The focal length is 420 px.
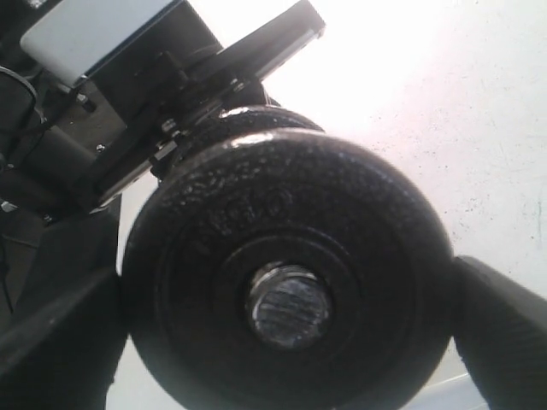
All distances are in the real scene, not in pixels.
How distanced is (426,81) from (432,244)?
15.08 inches

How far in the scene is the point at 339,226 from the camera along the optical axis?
3.66 inches

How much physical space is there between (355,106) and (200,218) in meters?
0.39

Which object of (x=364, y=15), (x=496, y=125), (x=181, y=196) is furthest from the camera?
(x=364, y=15)

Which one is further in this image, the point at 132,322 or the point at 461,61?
the point at 461,61

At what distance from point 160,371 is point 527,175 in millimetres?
334

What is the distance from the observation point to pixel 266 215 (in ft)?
0.30

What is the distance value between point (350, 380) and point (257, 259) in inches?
1.42

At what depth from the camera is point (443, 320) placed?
97 mm

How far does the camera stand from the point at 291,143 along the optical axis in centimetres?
9.1

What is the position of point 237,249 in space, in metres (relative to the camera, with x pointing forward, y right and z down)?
(0.094, -0.008, 0.014)

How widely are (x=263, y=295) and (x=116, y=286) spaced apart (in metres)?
0.04

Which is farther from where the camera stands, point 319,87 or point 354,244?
point 319,87

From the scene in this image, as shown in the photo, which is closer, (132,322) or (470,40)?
(132,322)

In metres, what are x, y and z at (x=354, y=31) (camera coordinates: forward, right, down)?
(0.531, 0.102, -0.197)

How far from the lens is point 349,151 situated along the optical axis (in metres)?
0.09

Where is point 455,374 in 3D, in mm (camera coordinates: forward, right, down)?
(278, 120, 122)

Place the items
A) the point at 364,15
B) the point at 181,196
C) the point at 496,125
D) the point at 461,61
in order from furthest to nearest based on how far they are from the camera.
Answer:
the point at 364,15
the point at 461,61
the point at 496,125
the point at 181,196

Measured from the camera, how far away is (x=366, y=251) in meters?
0.09

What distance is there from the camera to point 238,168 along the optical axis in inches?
3.60

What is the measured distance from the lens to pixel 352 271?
9.4cm

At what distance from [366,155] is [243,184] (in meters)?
0.03

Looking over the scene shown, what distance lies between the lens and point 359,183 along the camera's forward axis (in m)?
0.09
